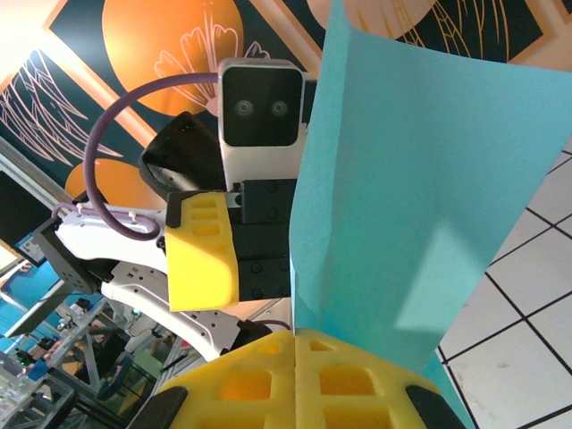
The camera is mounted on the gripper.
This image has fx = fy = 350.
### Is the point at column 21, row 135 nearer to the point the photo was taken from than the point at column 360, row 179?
No

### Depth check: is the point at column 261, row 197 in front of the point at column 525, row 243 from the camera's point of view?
Yes

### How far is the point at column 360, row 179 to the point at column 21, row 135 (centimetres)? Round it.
85

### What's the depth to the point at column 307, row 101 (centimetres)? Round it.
18

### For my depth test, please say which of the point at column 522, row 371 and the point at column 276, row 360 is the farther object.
point at column 522, row 371

